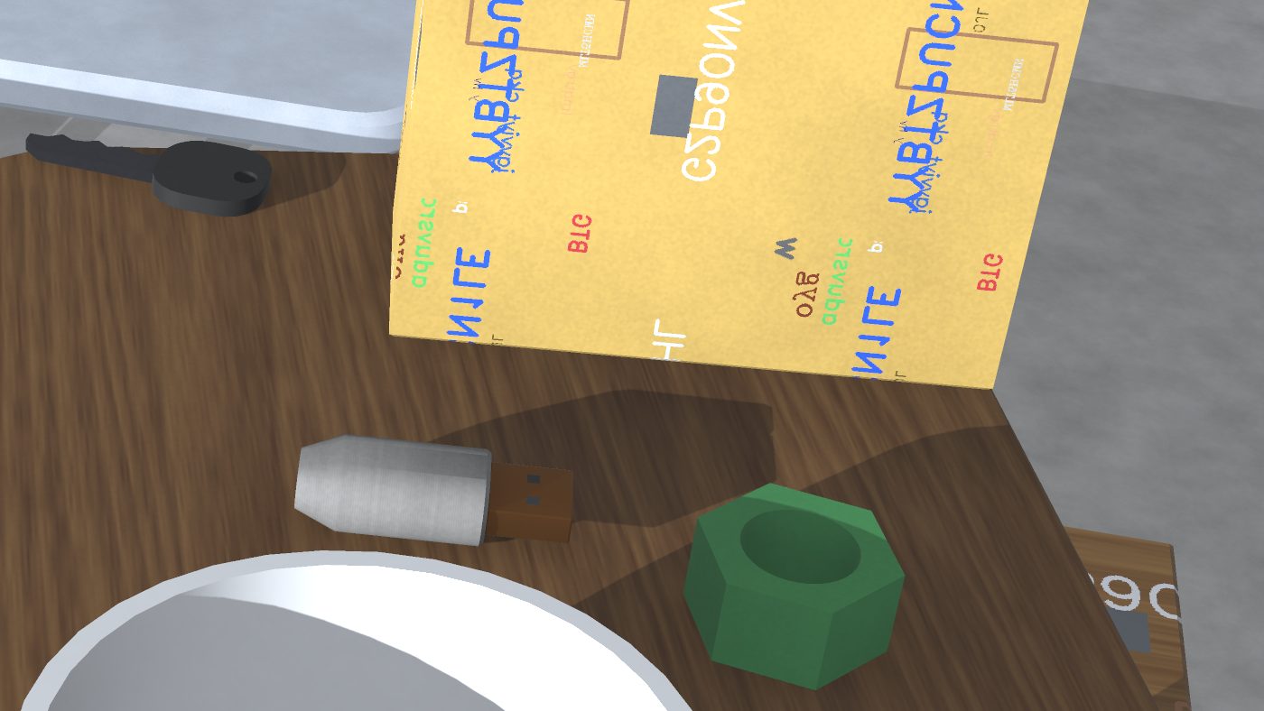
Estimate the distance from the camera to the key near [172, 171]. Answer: approx. 0.49 metres
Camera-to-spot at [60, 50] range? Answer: approx. 1.68 metres
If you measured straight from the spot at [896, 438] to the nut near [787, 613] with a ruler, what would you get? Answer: approx. 0.07 metres
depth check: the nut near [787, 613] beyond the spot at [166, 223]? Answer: no
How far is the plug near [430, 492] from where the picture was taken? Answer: approx. 0.41 metres
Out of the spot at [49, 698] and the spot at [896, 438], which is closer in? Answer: the spot at [49, 698]
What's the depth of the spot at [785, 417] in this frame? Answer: approx. 0.46 metres
